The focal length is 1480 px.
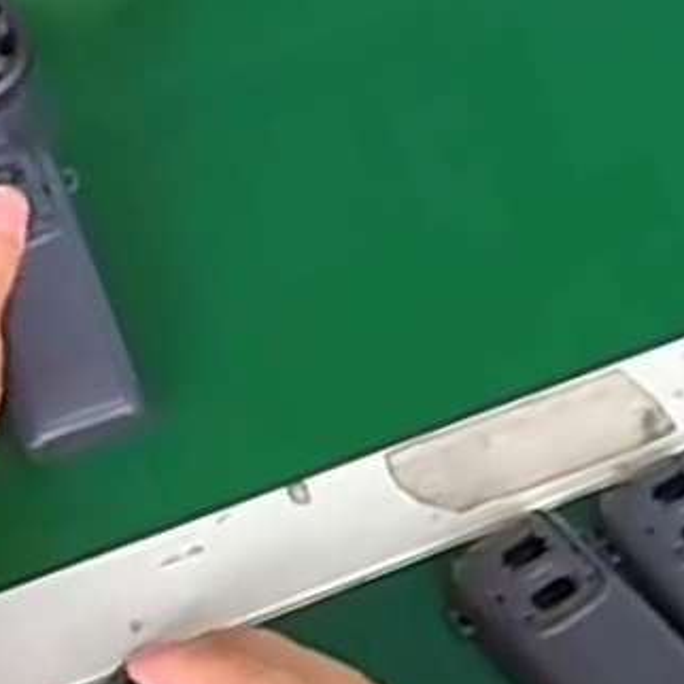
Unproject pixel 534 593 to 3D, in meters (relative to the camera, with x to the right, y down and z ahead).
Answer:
(0.054, 0.071, 0.416)

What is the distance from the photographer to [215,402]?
692 millimetres

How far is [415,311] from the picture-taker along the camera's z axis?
67.9 centimetres

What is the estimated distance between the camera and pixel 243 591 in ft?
1.445

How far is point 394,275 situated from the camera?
0.681 metres

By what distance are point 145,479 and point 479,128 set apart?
0.734 feet

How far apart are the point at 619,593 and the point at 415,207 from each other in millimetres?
299

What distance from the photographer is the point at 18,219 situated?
0.468 meters

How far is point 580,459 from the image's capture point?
459 millimetres

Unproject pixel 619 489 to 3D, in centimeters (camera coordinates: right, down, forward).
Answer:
(8.3, 4.4, 44.2)

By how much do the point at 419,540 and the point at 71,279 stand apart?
0.142 m

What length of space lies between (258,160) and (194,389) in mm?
111

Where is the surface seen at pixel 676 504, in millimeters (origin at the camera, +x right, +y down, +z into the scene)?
(98, 48, 430)

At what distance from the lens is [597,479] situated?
45.8cm

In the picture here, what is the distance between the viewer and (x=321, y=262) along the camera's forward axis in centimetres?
68.8

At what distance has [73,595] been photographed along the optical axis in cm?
44.2
